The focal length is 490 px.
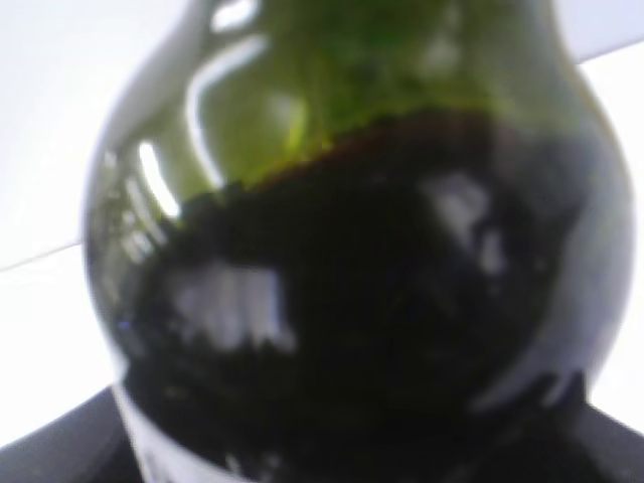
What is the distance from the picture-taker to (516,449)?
83 mm

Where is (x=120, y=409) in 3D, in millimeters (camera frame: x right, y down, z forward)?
(-34, 30, 83)

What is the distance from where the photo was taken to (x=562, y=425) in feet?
0.245

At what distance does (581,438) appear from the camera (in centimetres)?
7.1

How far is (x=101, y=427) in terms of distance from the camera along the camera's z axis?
7.5cm

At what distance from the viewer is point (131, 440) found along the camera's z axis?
74mm

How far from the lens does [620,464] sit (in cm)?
6.4

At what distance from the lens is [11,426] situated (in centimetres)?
28.0

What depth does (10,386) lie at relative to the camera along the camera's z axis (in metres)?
0.306

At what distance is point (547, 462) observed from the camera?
0.070 meters
